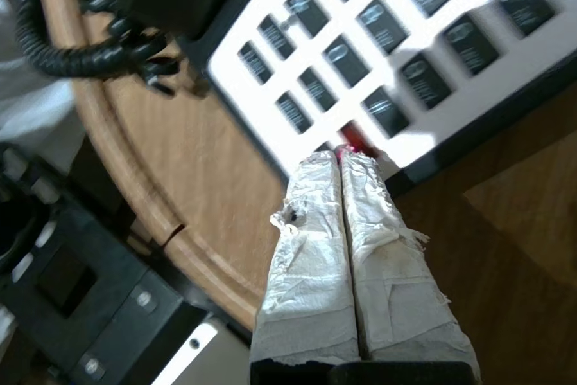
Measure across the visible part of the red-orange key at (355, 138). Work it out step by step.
Real span ~ 1.4 cm
Endpoints: (344, 126), (371, 157)
Span in the image = sqrt((371 - 344)**2 + (157 - 126)**2) = 41 px
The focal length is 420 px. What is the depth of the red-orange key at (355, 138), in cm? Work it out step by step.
Distance = focal length * real span / span in the image = 420 * 1.4 / 41 = 14.3 cm
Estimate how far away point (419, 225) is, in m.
0.173
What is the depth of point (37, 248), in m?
0.430
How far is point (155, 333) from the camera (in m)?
0.405
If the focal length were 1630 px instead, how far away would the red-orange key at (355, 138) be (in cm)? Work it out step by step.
Distance = focal length * real span / span in the image = 1630 * 1.4 / 41 = 55.7 cm
